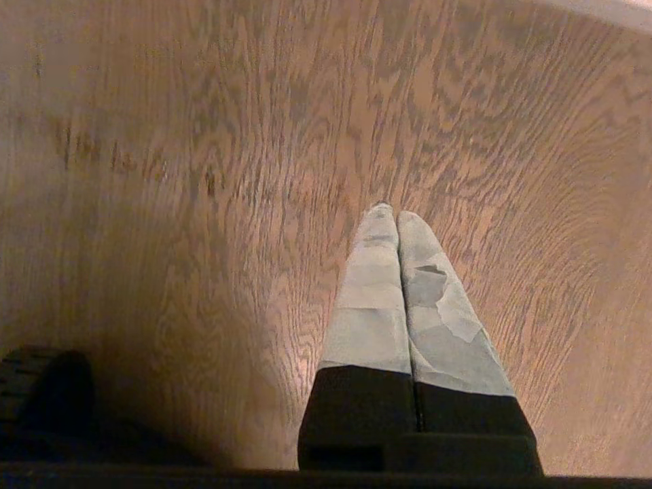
the surface at x=542, y=373 distance to camera - 53.8 cm
depth at the surface at x=183, y=250 - 51.3 cm
distance camera to the surface at x=514, y=230 - 48.9 cm
measured depth of the surface at x=37, y=49 - 46.7 cm
distance from camera to the surface at x=62, y=180 - 50.0 cm
farther object (the surface at x=229, y=460 | the surface at x=619, y=126) - the surface at x=229, y=460
distance from the surface at x=37, y=49 to the surface at x=619, y=126 - 61.8 cm
the surface at x=514, y=230 to the surface at x=229, y=460 dist - 46.5 cm
